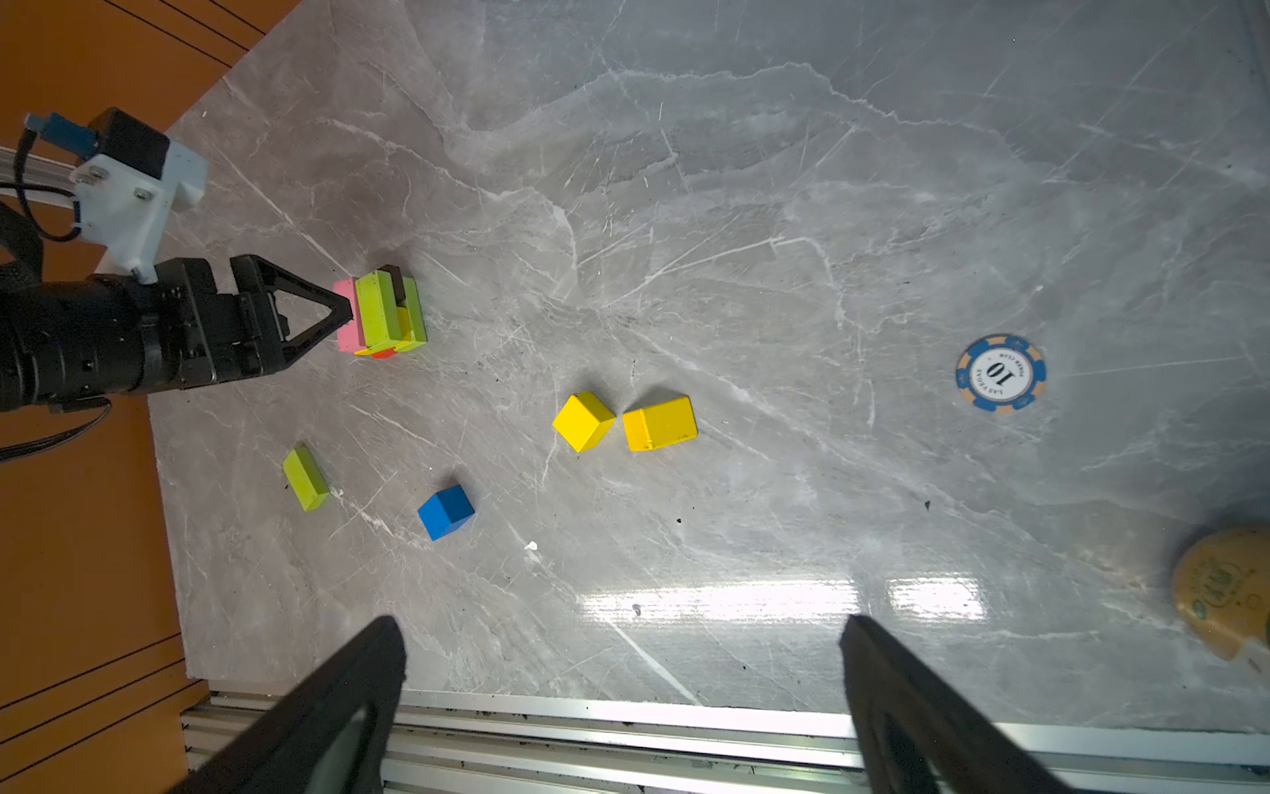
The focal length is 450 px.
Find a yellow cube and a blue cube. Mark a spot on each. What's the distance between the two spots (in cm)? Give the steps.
Yellow cube: pixel (584, 420), depth ≈ 32.6 cm
Blue cube: pixel (447, 511), depth ≈ 38.7 cm
Offset across the image ≈ 14.6 cm
Depth offset = 38.7 - 32.6 = 6.1 cm
Total distance = √(offset across the image² + depth offset²) = √(14.6² + 6.1²) = 15.8 cm
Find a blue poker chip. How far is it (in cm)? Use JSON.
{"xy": [1003, 365], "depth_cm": 24.9}
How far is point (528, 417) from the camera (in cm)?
38.2
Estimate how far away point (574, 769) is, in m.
0.373
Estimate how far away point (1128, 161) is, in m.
0.228
